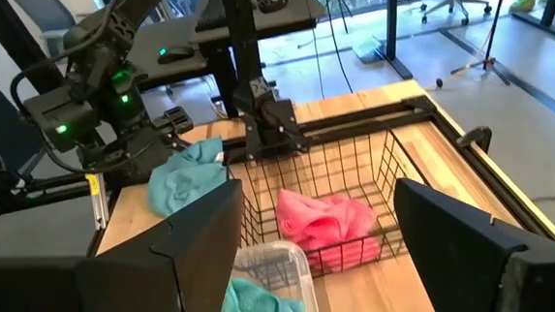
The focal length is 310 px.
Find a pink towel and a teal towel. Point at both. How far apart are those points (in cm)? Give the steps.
Pink towel: at (324, 221), depth ≈ 47.0 cm
Teal towel: at (192, 172), depth ≈ 65.0 cm
Offset in the image plane ≈ 26.3 cm
Depth offset = 65.0 - 47.0 = 18.0 cm
Distance = √(offset in the image plane² + depth offset²) = √(26.3² + 18.0²) = 31.9 cm
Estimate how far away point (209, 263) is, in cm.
7.5
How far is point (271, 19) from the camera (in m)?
1.04
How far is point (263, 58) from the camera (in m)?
3.14
